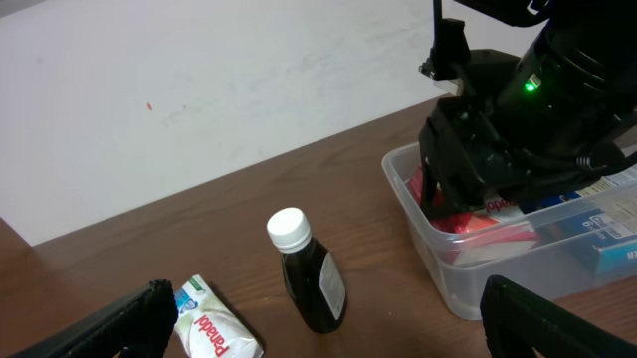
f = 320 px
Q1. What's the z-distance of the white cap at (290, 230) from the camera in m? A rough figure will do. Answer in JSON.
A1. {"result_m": 0.23}

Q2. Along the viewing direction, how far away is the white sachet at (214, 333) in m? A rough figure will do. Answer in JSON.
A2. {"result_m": 0.28}

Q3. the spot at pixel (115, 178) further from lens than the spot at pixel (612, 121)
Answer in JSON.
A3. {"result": true}

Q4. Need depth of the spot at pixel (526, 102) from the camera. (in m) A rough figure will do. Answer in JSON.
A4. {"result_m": 0.16}

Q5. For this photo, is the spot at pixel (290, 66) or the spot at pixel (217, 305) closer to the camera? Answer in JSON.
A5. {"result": "spot at pixel (217, 305)"}

